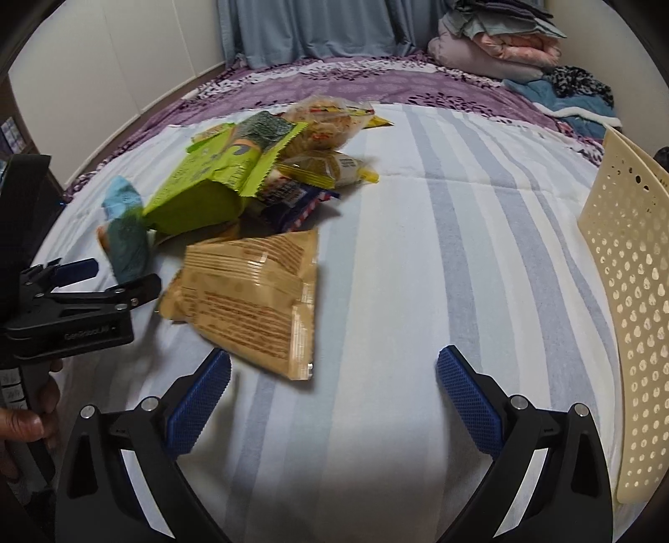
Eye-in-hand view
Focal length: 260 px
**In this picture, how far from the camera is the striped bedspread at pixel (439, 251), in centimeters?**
Approx. 15.8 cm

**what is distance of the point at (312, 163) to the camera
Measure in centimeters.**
Approx. 17.6 cm

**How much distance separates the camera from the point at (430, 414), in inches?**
Approx. 4.0 in

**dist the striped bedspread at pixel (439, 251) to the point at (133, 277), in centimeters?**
Approx. 23.3 cm

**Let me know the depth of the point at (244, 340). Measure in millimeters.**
Approx. 114 mm

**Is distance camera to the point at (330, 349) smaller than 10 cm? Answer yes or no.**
No

